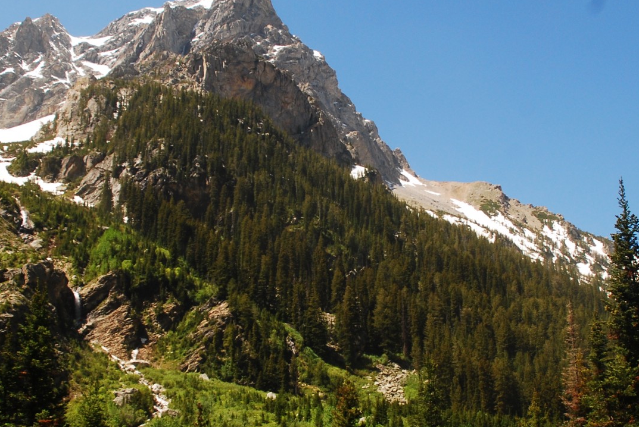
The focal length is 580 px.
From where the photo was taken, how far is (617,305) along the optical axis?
89.7 ft

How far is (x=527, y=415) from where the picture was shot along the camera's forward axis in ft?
221

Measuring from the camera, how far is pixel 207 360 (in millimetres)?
74361

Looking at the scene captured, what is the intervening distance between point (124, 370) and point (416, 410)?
50017 millimetres

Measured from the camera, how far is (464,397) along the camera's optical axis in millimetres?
76872

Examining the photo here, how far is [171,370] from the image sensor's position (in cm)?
7260

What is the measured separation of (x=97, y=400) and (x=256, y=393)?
4320 cm

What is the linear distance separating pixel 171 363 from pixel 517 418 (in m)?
45.5

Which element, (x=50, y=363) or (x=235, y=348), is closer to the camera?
(x=50, y=363)

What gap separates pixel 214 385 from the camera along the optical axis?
219 feet

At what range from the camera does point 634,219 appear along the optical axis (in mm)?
29280

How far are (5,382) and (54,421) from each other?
106 inches

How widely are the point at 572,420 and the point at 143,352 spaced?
197 ft

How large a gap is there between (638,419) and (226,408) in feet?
147

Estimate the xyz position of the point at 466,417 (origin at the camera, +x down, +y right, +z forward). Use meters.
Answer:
(23.57, 16.90, 63.28)

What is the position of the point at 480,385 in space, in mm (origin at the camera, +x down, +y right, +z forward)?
(23944, 22225, 76595)

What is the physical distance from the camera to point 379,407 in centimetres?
5962

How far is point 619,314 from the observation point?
2709 centimetres

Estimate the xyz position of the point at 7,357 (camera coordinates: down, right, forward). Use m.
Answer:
(6.23, -13.24, 24.18)
